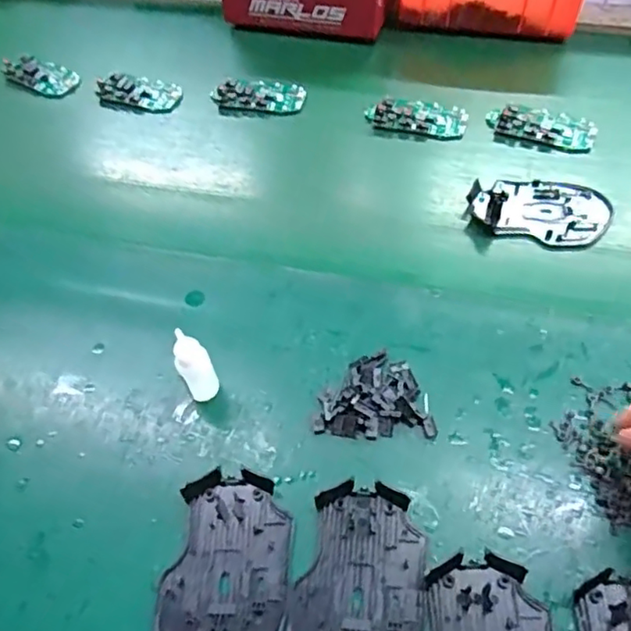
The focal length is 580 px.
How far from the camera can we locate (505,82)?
62.4 cm

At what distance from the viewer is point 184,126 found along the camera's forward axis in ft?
1.974

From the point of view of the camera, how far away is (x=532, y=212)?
1.625 ft

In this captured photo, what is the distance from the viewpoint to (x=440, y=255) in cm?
48.0

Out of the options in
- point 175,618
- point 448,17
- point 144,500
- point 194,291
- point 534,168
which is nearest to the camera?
point 175,618

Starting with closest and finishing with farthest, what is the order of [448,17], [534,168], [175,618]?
1. [175,618]
2. [534,168]
3. [448,17]

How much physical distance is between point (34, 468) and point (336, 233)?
289 millimetres

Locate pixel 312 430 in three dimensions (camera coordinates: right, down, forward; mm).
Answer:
(-2, 77, 392)

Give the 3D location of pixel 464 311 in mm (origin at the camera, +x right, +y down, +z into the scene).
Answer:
(112, -3, 439)

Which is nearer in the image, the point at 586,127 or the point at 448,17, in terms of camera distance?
the point at 586,127

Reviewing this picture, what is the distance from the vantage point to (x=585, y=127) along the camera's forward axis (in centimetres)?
55.3

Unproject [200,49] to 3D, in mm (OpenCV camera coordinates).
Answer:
(-135, -311, 682)

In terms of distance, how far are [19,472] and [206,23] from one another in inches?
22.68

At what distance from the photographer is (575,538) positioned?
0.344 m

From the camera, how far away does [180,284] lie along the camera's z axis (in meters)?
0.468

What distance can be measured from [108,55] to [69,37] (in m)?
0.072

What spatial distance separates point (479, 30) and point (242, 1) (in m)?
0.269

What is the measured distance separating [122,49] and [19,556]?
570mm

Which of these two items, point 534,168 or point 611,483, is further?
point 534,168

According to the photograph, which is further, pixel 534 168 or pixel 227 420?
pixel 534 168

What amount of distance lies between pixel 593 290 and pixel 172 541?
353mm

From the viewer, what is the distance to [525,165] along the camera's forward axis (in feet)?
1.753

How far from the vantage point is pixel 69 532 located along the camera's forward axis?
1.220 ft
